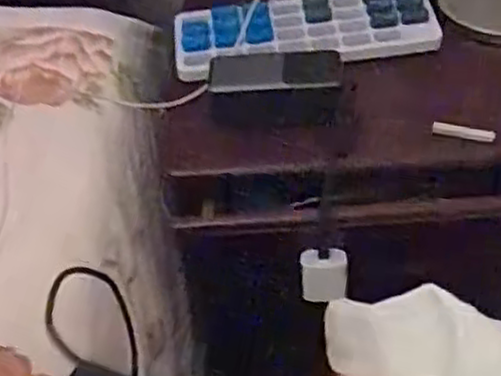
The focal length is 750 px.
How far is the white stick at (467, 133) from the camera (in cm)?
70.8
